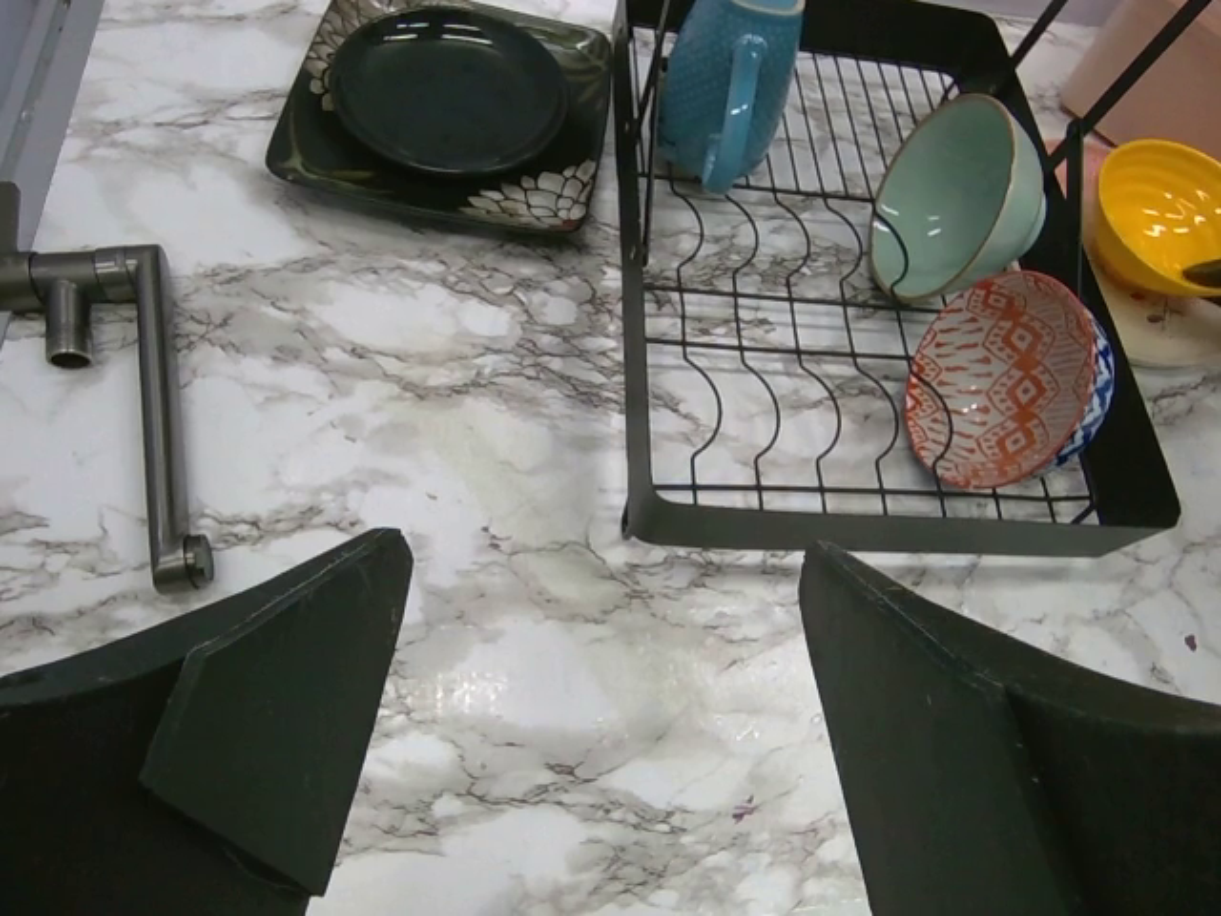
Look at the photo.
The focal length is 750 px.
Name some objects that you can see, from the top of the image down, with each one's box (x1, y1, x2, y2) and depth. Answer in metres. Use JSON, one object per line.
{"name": "black floral square plate", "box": [265, 0, 610, 235], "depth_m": 0.449}
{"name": "black metal dish rack", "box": [614, 0, 1208, 555], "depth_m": 0.460}
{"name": "blue mug", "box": [658, 0, 805, 193], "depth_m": 0.416}
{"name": "pink container", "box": [1061, 0, 1221, 158], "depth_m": 0.557}
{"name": "dark green round plate", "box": [330, 8, 567, 176], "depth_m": 0.479}
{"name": "light green bowl", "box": [870, 94, 1045, 302], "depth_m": 0.456}
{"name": "yellow bowl", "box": [1091, 139, 1221, 296], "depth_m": 0.526}
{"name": "dark gray faucet", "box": [0, 181, 214, 592], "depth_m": 0.380}
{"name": "orange patterned bowl", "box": [906, 271, 1095, 489], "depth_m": 0.434}
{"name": "blue patterned bowl", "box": [1049, 313, 1116, 468], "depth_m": 0.350}

